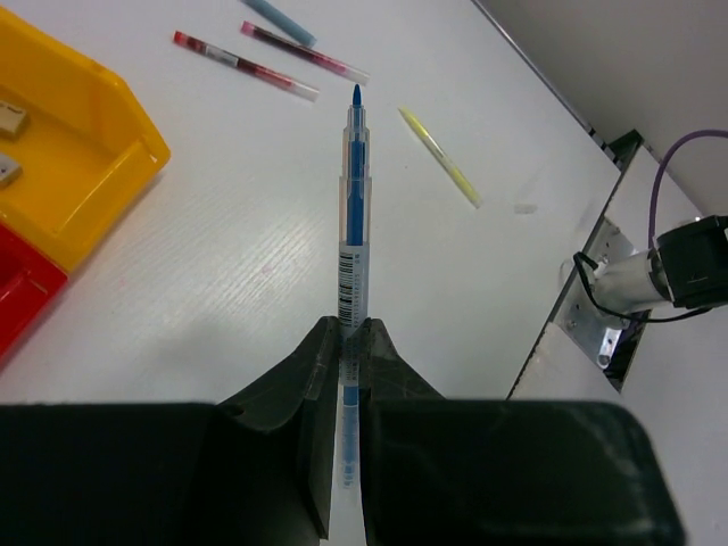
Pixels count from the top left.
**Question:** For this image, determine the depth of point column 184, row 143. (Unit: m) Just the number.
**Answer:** 0.383

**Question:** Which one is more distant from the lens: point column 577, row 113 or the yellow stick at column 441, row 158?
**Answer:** point column 577, row 113

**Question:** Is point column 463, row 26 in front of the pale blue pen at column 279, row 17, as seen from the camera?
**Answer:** no

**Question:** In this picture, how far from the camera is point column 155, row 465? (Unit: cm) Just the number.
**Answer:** 3.2

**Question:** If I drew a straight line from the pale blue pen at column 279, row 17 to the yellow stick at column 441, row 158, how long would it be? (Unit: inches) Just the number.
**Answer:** 9.0

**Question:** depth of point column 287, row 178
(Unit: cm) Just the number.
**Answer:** 41.6

